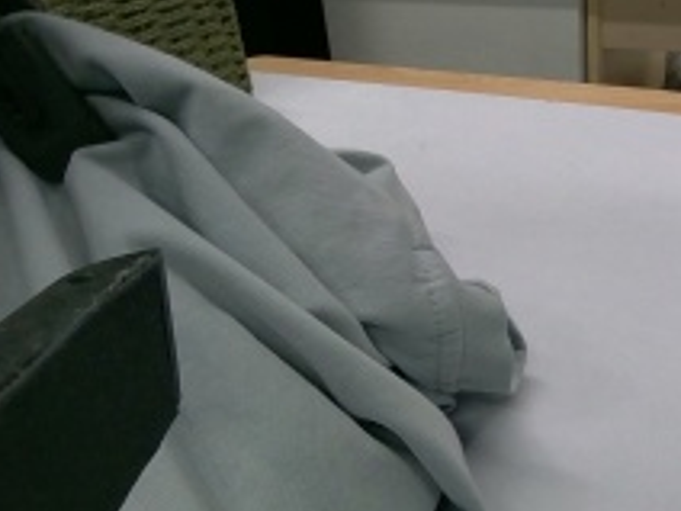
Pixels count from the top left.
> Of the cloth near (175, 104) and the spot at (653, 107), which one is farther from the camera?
spot at (653, 107)
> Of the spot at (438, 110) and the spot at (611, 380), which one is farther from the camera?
spot at (438, 110)
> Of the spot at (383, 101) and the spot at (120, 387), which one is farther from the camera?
spot at (383, 101)
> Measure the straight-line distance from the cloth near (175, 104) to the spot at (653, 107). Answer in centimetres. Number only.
41.1
